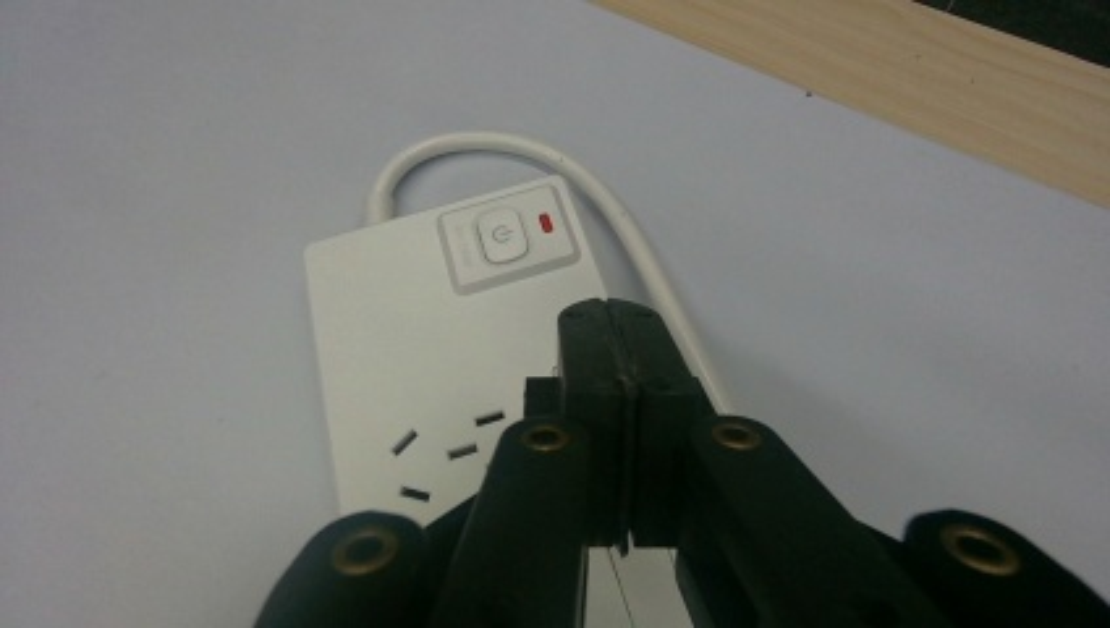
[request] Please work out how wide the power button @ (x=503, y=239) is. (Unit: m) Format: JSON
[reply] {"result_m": 0.012}
